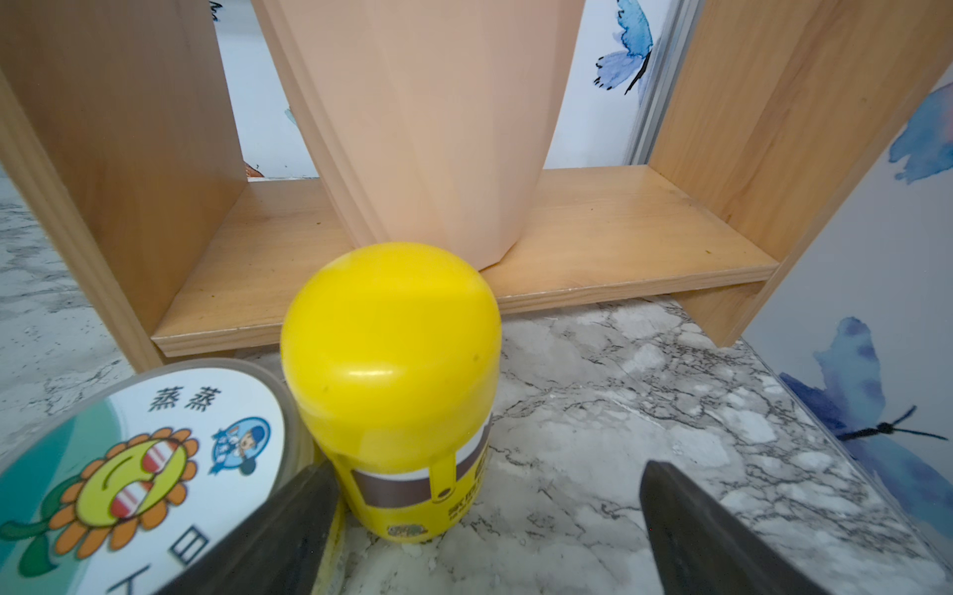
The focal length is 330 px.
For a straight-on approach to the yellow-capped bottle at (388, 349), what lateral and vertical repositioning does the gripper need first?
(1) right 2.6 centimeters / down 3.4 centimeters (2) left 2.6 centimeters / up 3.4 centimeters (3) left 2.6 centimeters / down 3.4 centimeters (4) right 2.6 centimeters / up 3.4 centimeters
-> 2
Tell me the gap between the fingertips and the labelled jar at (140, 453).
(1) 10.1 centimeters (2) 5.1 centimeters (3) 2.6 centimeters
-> 1
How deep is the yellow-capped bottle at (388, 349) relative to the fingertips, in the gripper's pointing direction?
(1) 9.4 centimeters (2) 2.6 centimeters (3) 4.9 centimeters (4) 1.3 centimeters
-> 4
